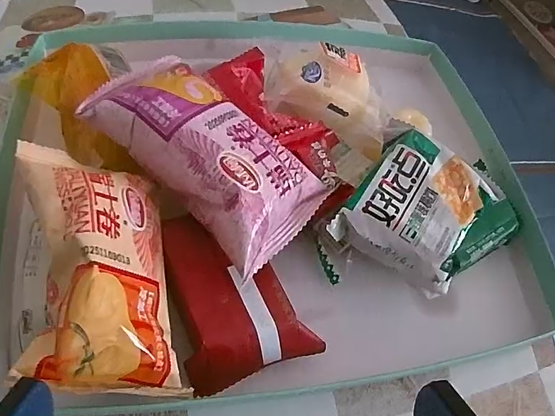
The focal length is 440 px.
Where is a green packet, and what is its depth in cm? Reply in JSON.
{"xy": [424, 213], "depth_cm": 17.4}
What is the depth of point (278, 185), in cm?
16.3
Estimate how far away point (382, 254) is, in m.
0.18
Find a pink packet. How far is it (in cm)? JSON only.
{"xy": [247, 188], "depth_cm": 15.5}
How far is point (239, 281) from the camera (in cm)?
17.7
